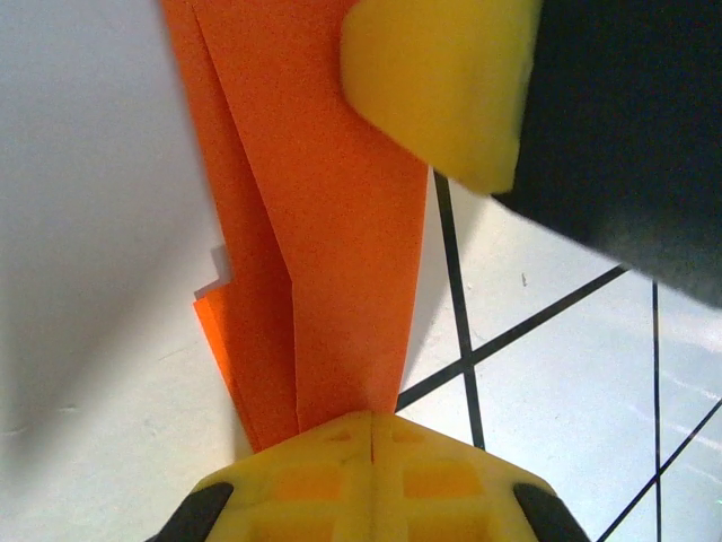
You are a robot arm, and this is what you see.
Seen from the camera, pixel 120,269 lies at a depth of 6.6 centimetres.
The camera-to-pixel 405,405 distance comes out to 10.2 centimetres.
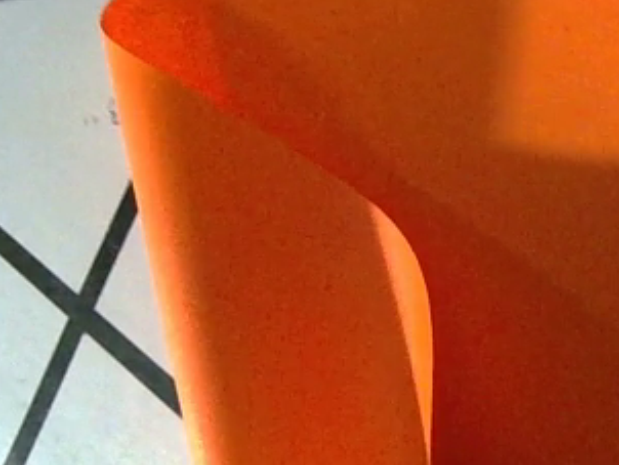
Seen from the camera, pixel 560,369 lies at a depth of 8.6 centimetres.
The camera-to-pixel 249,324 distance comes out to 10.6 centimetres.
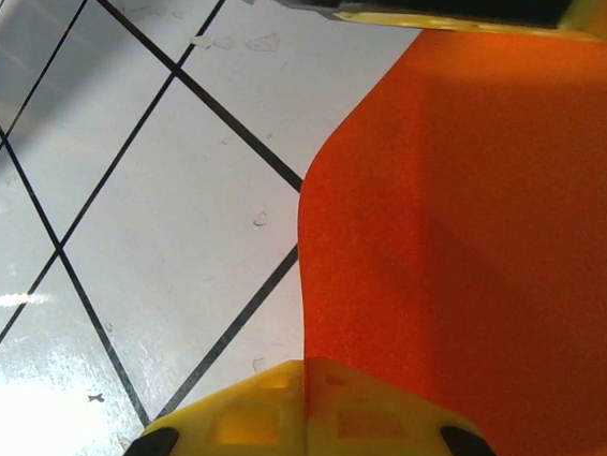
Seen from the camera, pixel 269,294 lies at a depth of 13.4 centimetres.
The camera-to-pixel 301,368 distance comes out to 8.4 centimetres.
